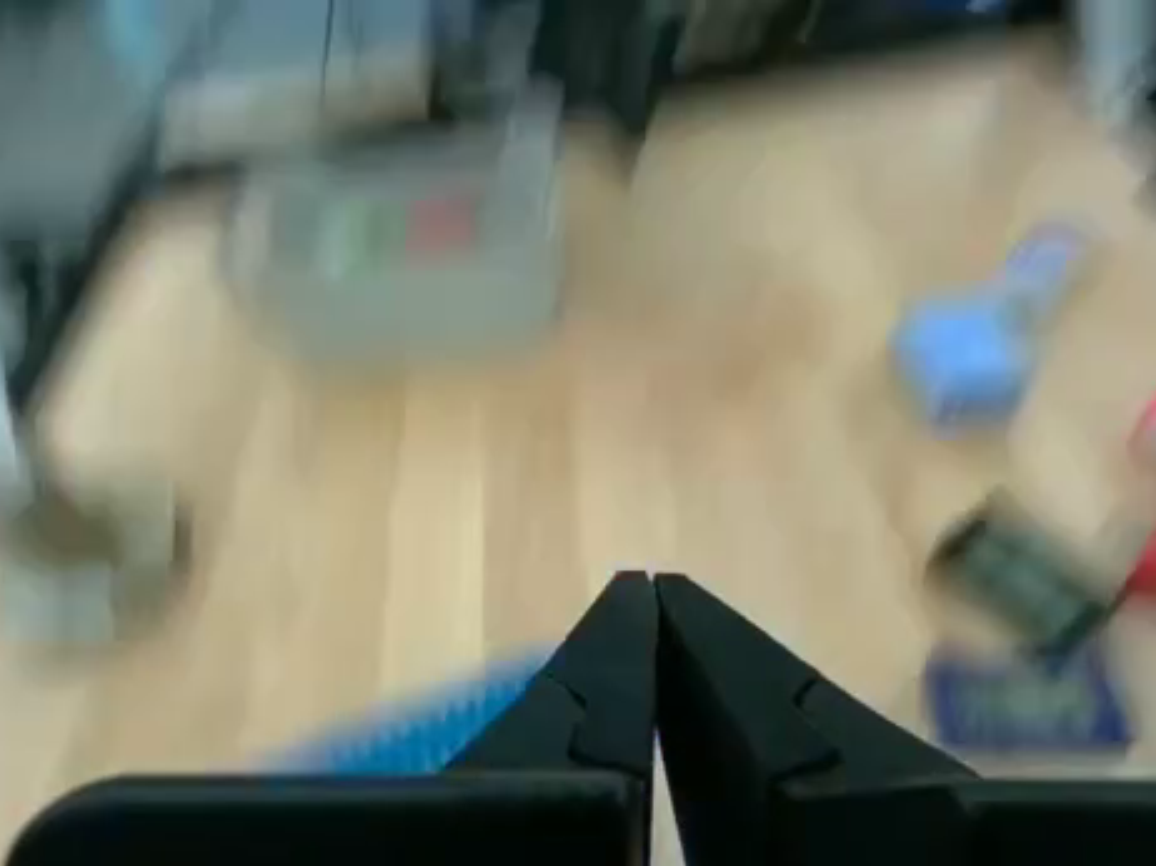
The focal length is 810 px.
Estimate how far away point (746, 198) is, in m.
0.538
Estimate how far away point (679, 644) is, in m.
0.085
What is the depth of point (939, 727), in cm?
29.6
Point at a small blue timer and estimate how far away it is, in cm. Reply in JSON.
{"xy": [962, 354], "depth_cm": 38.0}
